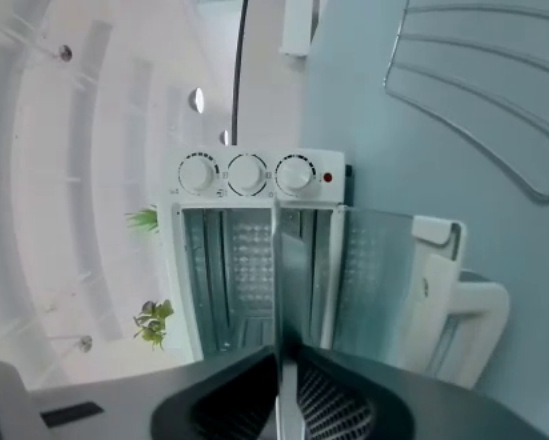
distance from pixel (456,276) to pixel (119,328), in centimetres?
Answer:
That's roughly 432.8 centimetres.
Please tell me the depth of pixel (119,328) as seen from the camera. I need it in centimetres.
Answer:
Somewhere near 277.1 centimetres.
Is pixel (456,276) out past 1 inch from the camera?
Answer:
Yes
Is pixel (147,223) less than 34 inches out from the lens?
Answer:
Yes
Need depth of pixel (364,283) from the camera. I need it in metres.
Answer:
About 0.231 metres.
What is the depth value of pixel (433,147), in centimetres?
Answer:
It's about 13.3 centimetres away.
